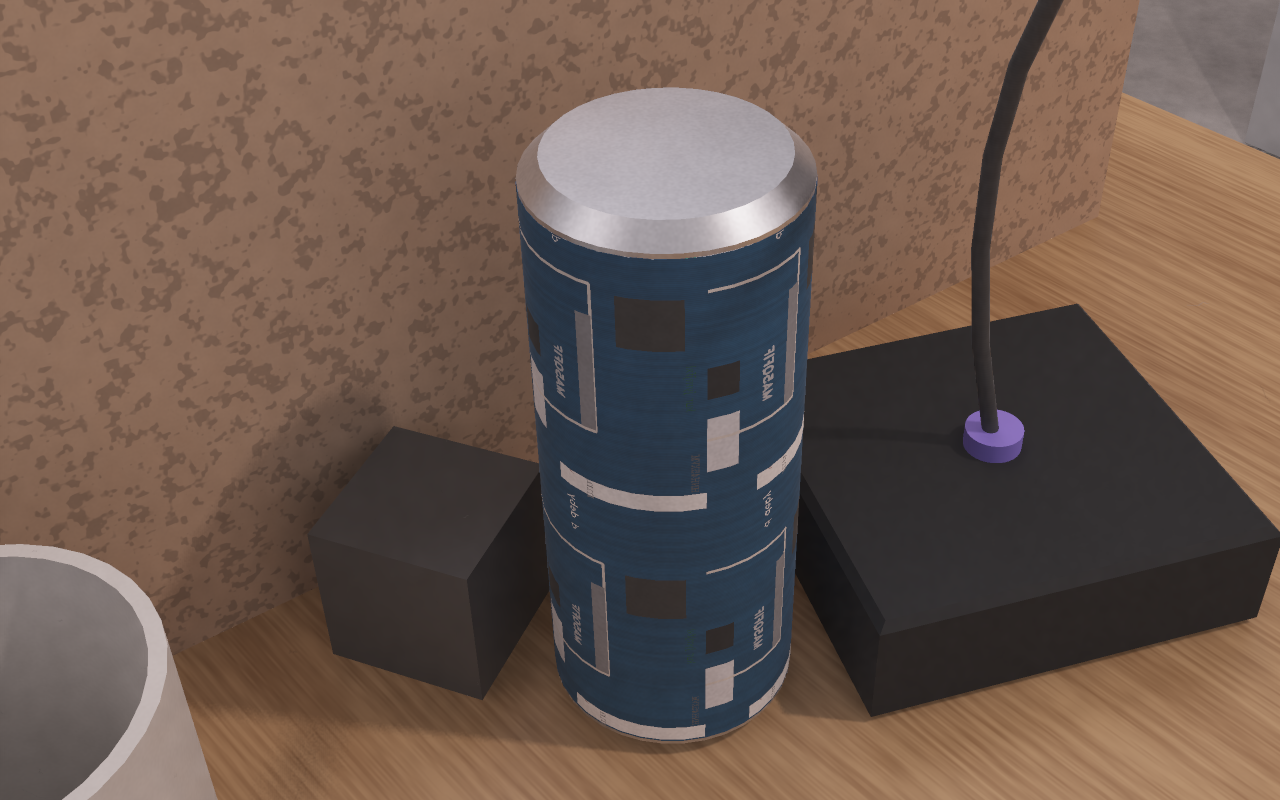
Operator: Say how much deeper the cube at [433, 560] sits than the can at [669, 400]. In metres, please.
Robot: 0.056
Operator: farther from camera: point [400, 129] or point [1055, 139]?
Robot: point [1055, 139]
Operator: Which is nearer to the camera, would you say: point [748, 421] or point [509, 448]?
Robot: point [748, 421]
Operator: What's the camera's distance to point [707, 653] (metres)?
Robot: 0.320
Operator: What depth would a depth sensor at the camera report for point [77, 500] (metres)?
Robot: 0.327
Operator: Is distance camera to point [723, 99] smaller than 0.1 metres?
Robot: No
